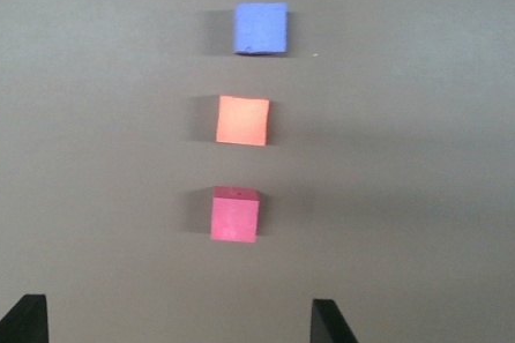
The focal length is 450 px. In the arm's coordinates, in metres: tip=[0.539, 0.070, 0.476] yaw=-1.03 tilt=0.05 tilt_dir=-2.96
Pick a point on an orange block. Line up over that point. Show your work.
Orange block: pixel (244, 116)
Where the gripper would land: (207, 153)
Error right in the image ≈ 0.050 m
Error up in the image ≈ 0.055 m
Image right, in the arm's axes = (cos(yaw), sin(yaw)) = (cos(-1.03), sin(-1.03)) = (0.515, -0.857)
Image up, in the arm's axes = (-sin(yaw), cos(yaw)) = (0.857, 0.515)
Move = error right × image right + error up × image up = 0.050 × (0.515, -0.857) + 0.055 × (0.857, 0.515) = (0.073, -0.015) m
Target = tip + move = (0.539, 0.070) + (0.073, -0.015) = (0.612, 0.055) m
Length of the move = √(0.073² + (-0.015)²) = 0.075 m
Already lined up (within 0.02 m)? 0.075 ≥ 0.02, so no
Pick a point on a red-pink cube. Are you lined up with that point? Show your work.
Red-pink cube: pixel (233, 202)
Where the gripper would land: (207, 153)
Error right in the image ≈ 0.035 m
Error up in the image ≈ -0.060 m
Image right, in the arm's axes = (cos(yaw), sin(yaw)) = (cos(-1.03), sin(-1.03)) = (0.515, -0.857)
Image up, in the arm's axes = (-sin(yaw), cos(yaw)) = (0.857, 0.515)
Move = error right × image right + error up × image up = 0.035 × (0.515, -0.857) + (-0.060) × (0.857, 0.515) = (-0.033, -0.061) m
Target = tip + move = (0.539, 0.070) + (-0.033, -0.061) = (0.506, 0.009) m
Length of the move = √((-0.033)² + (-0.061)²) = 0.069 m
Lined up (within 0.02 m)? 0.069 ≥ 0.02, so no
